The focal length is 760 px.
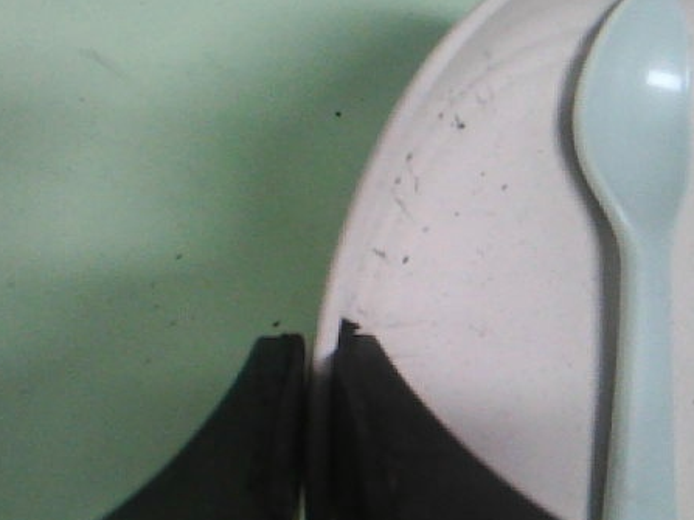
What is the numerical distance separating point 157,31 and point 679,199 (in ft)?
0.45

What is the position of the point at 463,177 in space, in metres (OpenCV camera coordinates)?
(0.023, -0.016, 0.151)

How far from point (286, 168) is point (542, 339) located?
8.8cm

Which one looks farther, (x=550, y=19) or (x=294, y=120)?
(x=294, y=120)

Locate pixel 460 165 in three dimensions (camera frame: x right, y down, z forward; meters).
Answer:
(0.022, -0.019, 0.151)

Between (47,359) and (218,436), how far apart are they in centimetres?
10.1

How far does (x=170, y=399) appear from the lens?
0.18 meters

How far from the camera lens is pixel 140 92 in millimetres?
195

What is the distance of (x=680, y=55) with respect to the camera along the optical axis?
173 mm

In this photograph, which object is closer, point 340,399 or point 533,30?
point 340,399

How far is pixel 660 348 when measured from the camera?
173 millimetres

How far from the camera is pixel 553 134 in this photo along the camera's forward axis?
0.542 feet

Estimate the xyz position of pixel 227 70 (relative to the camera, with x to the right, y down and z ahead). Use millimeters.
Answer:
(-34, -53, 210)

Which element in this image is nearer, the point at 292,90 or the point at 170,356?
the point at 170,356

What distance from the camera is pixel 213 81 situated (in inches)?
8.17

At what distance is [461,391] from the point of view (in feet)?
0.50

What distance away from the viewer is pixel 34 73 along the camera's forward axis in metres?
0.18

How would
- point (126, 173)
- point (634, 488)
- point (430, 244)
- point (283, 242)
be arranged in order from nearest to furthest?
point (430, 244)
point (634, 488)
point (126, 173)
point (283, 242)

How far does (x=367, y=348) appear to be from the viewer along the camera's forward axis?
0.12 m

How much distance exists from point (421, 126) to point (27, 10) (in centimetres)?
10.8

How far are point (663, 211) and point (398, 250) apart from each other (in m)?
0.07

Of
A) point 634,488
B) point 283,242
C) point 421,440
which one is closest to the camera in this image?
point 421,440

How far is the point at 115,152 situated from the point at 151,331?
46 millimetres
